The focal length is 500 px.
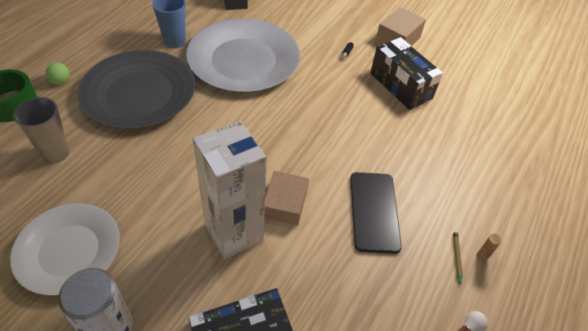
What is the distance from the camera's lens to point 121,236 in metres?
0.792

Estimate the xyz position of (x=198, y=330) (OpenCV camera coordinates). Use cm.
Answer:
(-13.1, 22.7, 69.1)

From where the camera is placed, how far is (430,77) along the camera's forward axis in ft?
3.164

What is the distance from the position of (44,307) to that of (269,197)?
0.362 m

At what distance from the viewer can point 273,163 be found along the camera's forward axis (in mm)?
902

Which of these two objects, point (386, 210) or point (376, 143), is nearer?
point (386, 210)

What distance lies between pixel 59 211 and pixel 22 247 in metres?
0.074

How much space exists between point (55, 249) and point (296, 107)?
19.54 inches

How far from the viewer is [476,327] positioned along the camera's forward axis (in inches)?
27.90

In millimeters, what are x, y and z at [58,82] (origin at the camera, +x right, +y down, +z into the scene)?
(-459, -162, 972)

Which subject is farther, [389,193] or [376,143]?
[376,143]

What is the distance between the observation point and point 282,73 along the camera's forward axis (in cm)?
103.1

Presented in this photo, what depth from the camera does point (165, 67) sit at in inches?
40.41

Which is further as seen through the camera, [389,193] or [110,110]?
[110,110]

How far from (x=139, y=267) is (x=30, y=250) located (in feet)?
0.542

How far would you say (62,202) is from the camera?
2.702 feet

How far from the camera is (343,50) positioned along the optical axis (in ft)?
3.582
